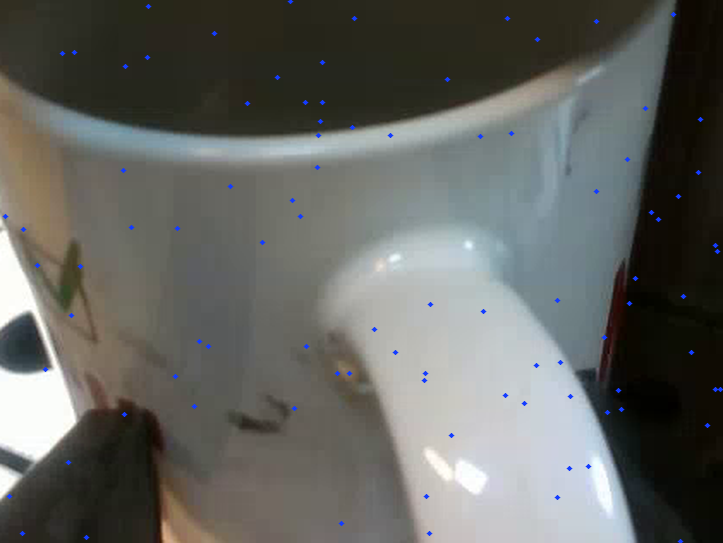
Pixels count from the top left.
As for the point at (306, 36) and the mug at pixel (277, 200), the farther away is the point at (306, 36).
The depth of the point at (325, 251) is 10.0 cm.
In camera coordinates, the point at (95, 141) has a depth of 9.9 cm.
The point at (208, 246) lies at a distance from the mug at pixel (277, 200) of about 0.9 cm.
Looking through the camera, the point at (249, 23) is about 17.4 cm away.
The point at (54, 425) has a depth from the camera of 19.9 cm.
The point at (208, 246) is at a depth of 10.1 cm.
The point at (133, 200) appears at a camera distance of 10.0 cm.
